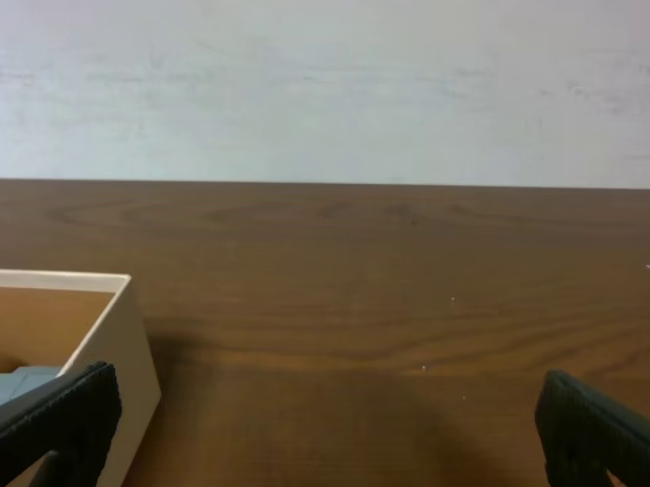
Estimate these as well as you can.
Q1. depth from camera for the spot at (592, 50)
Give it in cm.
A1. 52.8

Q2. Estimate the distance from the camera to the pale wall at (325, 81). Give it in cm.
A2. 54.6

Q3. closest to cam between the spot at (18, 388) and the spot at (581, 48)?
A3. spot at (18, 388)

Q4. Can you estimate how far the pale wall at (325, 81) is from the spot at (515, 371)? Give it in cm.
A4. 39.6

Q5. How far is the spot at (133, 249) from where the picture was taken? Give it in cm.
A5. 45.7

Q6. Figure out whether the spot at (178, 60) or the spot at (515, 371) is nearer the camera.
A6. spot at (515, 371)

Q7. Is the spot at (420, 114) in excess of 30 cm from the lens? Write 1 for yes and 0 for no.
A7. 1

Q8. Estimate how far the spot at (133, 249) lies from the spot at (592, 50) in the physical scene. Give it in cm.
A8. 58.0

